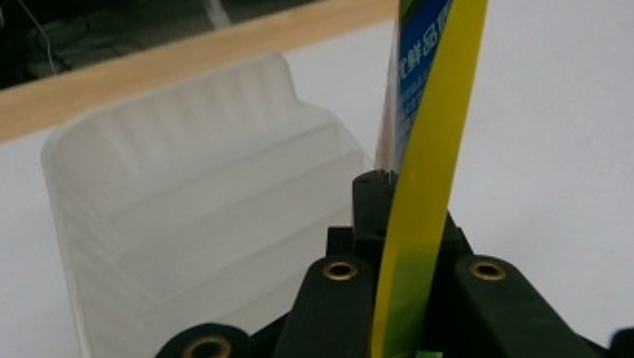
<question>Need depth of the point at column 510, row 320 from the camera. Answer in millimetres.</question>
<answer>The depth is 58 millimetres.</answer>
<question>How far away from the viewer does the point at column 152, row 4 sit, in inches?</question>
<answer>Maybe 63.0 inches.</answer>
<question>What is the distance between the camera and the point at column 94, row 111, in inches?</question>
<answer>That's 8.1 inches.</answer>
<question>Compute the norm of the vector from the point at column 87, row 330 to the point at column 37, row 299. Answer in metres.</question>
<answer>0.136 metres</answer>
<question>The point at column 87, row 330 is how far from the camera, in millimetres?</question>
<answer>Close to 141 millimetres.</answer>
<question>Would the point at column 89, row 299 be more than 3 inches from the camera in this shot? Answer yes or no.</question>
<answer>Yes</answer>
